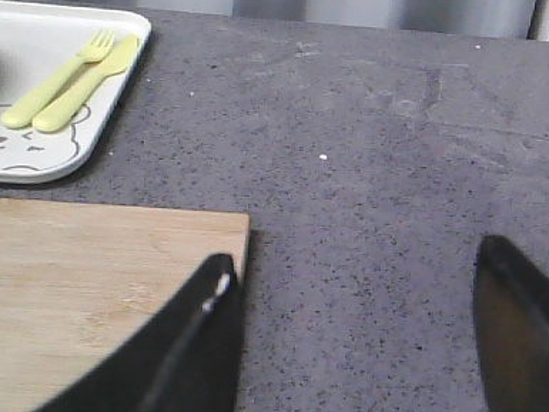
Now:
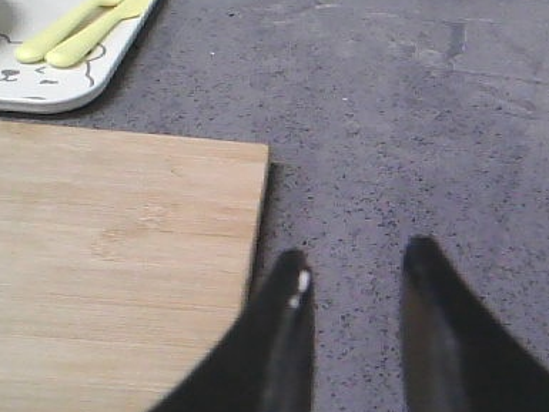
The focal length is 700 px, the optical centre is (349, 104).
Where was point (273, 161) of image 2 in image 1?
[253, 228]
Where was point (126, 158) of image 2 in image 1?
[111, 235]
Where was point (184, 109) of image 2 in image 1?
[167, 173]
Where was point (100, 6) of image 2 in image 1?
[85, 63]
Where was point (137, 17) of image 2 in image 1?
[122, 73]
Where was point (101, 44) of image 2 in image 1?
[87, 105]
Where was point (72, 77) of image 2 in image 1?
[58, 143]
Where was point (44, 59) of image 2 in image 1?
[31, 123]
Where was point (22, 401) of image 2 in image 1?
out of view
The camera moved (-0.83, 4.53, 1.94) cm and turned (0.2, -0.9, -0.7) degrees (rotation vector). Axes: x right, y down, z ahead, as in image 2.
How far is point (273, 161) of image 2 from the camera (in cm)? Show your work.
Match in image 1: (253, 228)
Lens distortion: small
Without the rotation = (253, 228) rotated by (-0.2, 0.9, 0.7) degrees = (263, 229)
Disparity in y = 229 − 161 = 68 px
Pixels from centre = 229 − 104 = 125 px
Depth = (focal length × move down − pixels from centre × move ahead) / disparity = (700 × 4.53 − 125 × 1.94) / 68 = (3171 − 242.5) / 68 = 2928.5 / 68 = 43.1 cm
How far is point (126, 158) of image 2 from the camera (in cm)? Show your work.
Match in image 1: (111, 235)
Lens distortion: small
Without the rotation = (111, 235) rotated by (-0.2, 0.9, 0.7) degrees = (121, 234)
Disparity in y = 234 − 158 = 76 px
Pixels from centre = 234 − 104 = 130 px
Depth = (focal length × move down − pixels from centre × move ahead) / disparity = (700 × 4.53 − 130 × 1.94) / 76 = (3171 − 252.2) / 76 = 2918.8 / 76 = 38.4 cm
